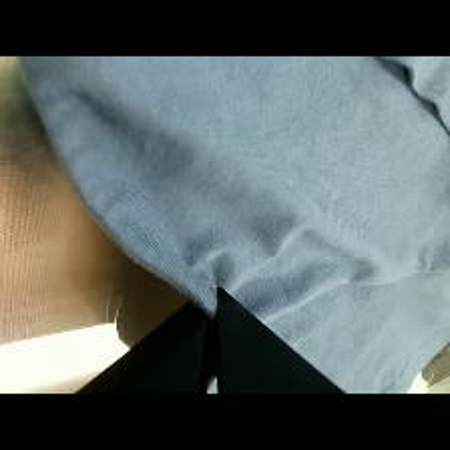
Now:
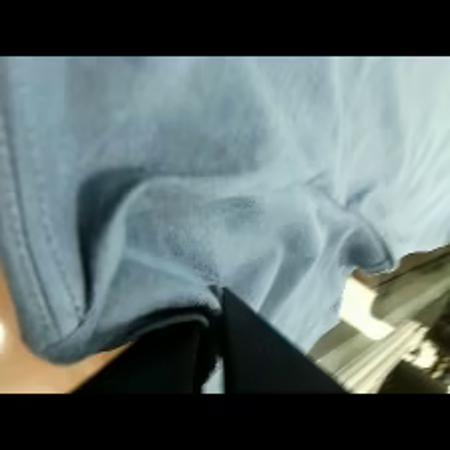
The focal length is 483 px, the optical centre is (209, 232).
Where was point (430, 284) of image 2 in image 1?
out of view
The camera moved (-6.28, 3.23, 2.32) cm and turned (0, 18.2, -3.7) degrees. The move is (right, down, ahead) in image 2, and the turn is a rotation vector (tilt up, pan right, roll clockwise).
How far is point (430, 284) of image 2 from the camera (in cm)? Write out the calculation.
Match in image 1: out of view, so can't triangulate
Depth ≈ 72.1 cm
